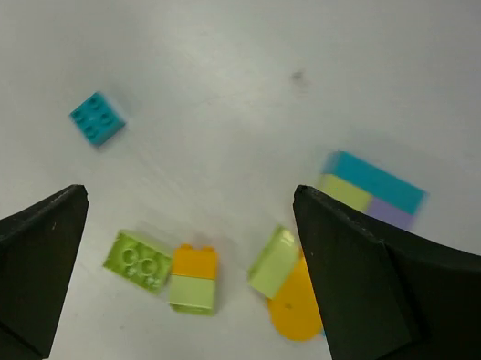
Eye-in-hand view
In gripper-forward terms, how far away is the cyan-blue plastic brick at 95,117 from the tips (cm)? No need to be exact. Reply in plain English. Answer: In the gripper's forward direction, the gap from the tips to the cyan-blue plastic brick at 95,117 measures 12 centimetres.
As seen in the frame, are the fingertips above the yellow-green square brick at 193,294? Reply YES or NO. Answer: YES.
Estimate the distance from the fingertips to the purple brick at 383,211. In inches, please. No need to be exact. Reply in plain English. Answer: The gap between the jaw tips and the purple brick at 383,211 is about 7 inches.
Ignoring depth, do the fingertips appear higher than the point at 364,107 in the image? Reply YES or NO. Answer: NO.
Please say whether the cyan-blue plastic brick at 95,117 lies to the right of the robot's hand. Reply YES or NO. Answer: NO.
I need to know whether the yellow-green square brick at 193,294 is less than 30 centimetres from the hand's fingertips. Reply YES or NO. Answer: YES.
